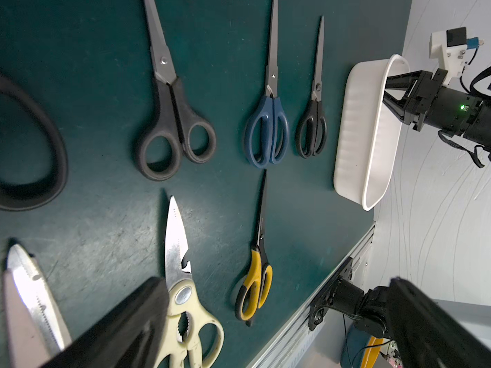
Operator: Taking max over x of the image's centre point and the white storage box at <370, 128>, which would be picked, the object or the centre?
Robot: The object
Operator: If the camera were rotated 180 degrees about its viewing axis, would the black-handled scissors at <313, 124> appear to the right of the gripper?
Robot: No
